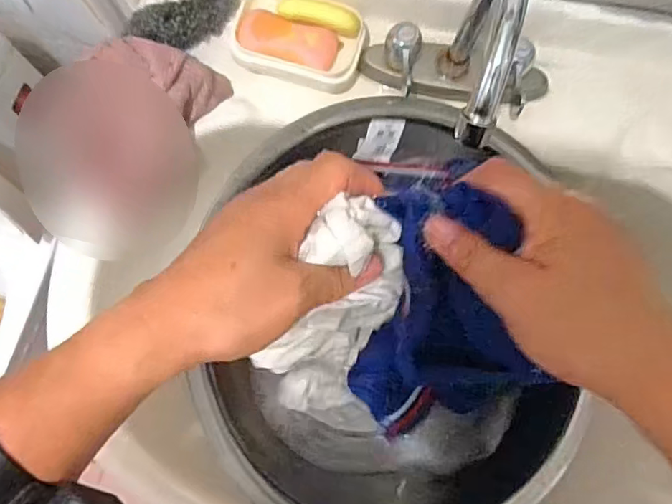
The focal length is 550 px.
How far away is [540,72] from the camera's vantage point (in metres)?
0.535

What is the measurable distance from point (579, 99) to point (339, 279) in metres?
0.386

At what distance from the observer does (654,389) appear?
234mm

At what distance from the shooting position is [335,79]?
51.2cm

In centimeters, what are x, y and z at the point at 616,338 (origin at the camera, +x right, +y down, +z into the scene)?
(11.8, 3.6, 23.8)

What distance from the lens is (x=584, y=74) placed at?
534 mm

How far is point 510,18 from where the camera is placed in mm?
323

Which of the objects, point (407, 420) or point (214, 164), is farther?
point (214, 164)

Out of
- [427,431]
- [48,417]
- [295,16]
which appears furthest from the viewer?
[427,431]

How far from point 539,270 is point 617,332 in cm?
3.9

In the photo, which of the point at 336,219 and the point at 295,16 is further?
the point at 295,16

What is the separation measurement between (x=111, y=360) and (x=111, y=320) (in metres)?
0.018

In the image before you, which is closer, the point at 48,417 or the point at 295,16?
the point at 48,417

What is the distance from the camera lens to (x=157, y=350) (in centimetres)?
23.6

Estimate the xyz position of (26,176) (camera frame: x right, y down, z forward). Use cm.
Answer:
(-45.4, -11.0, 77.8)

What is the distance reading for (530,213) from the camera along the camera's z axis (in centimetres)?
26.0

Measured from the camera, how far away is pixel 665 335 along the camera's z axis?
0.231 meters

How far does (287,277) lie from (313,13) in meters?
0.339

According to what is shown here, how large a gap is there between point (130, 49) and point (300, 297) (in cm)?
36.1

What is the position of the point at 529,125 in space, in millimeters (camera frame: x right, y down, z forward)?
(191, -126, 550)

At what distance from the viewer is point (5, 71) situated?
712 millimetres

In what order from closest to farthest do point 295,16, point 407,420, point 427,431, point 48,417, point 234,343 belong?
point 48,417, point 234,343, point 407,420, point 295,16, point 427,431
